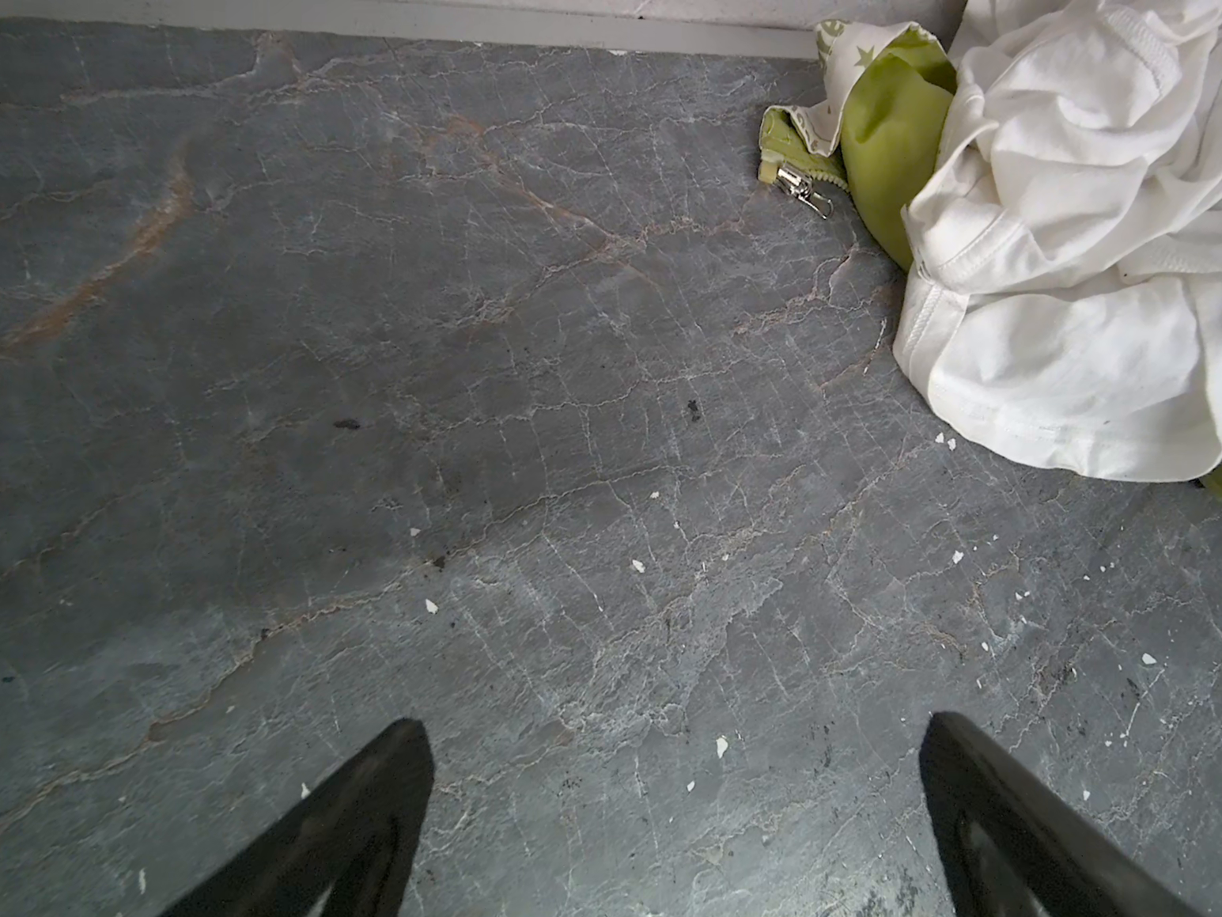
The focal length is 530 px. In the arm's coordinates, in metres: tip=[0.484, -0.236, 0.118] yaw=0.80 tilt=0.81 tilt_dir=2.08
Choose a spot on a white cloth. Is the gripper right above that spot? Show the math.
White cloth: at (1174, 215)
Spot straight below the gripper: (591, 699)
Offset right in the image ≈ 0.237 m
Offset up in the image ≈ 0.181 m
Image right, in the arm's axes = (cos(yaw), sin(yaw)) = (cos(0.80), sin(0.80)) = (0.697, 0.717)
Image up, in the arm's axes = (-sin(yaw), cos(yaw)) = (-0.717, 0.697)
Move = offset right * image right + offset up * image up = 0.237 * (0.697, 0.717) + 0.181 * (-0.717, 0.697) = (0.035, 0.296) m
Goal = tip + move = (0.484, -0.236) + (0.035, 0.296) = (0.519, 0.060) m
Distance to move = sqrt(0.035^2 + 0.296^2) = 0.298 m
Lined up (within 0.02 m)? 0.298 >= 0.02, so no
